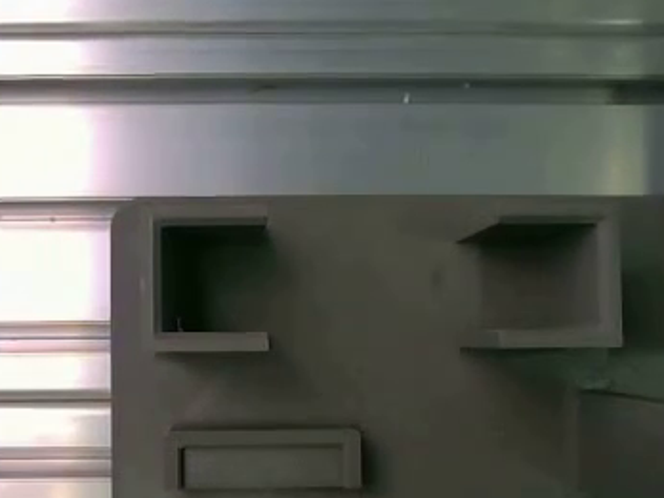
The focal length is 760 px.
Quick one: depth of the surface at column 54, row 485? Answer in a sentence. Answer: In camera coordinates, the surface at column 54, row 485 has a depth of 0.22 meters.
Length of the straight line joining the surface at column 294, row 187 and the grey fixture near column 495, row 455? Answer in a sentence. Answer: The surface at column 294, row 187 and the grey fixture near column 495, row 455 are 0.11 meters apart.
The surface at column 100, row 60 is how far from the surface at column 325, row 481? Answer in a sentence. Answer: The segment joining the surface at column 325, row 481 and the surface at column 100, row 60 has a length of 0.15 meters.
